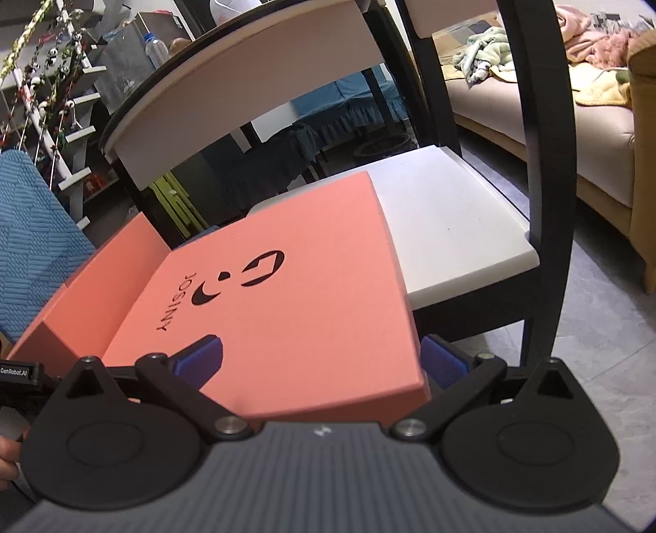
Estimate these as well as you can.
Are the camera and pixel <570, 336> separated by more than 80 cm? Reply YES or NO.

NO

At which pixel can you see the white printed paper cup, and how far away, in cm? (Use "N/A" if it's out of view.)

N/A

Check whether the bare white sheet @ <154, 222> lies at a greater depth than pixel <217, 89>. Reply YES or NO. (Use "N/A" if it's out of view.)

N/A

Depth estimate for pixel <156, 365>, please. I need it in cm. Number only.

7.8

